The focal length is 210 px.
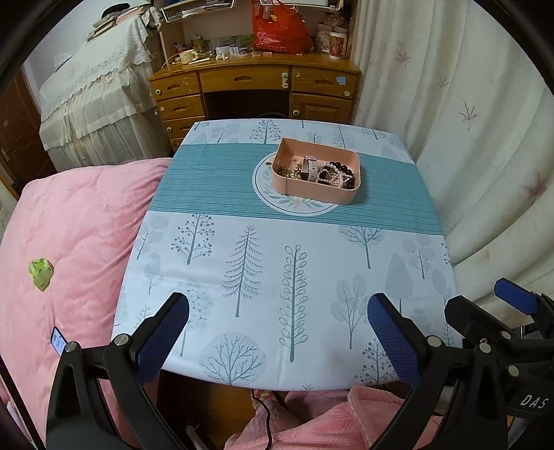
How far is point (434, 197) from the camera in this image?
1.388ft

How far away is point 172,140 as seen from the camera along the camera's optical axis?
4.090 ft

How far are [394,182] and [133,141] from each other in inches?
59.55

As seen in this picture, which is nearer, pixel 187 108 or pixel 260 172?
pixel 260 172

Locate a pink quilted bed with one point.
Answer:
[69, 235]

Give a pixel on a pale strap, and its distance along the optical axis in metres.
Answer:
[309, 169], 0.390 metres

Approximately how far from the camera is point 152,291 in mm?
322

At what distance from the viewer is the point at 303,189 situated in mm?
396

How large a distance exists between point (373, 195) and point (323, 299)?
0.842ft

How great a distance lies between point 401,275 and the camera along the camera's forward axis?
0.332 metres

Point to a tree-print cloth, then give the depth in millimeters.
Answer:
(294, 263), 349 millimeters

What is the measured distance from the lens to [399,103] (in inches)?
22.13

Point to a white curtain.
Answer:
(478, 138)

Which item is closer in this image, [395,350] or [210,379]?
[395,350]

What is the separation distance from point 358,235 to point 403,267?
10.6cm

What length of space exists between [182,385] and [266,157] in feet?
3.339

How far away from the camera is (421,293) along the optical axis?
0.313 m

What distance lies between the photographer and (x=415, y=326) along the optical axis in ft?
0.236

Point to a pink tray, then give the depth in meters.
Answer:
(313,195), 0.404 meters

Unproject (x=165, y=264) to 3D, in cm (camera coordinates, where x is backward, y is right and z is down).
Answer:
(-34.8, -19.9, 5.5)

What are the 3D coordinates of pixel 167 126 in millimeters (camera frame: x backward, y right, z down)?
(-1140, -709, -713)

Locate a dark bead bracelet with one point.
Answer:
(343,170)
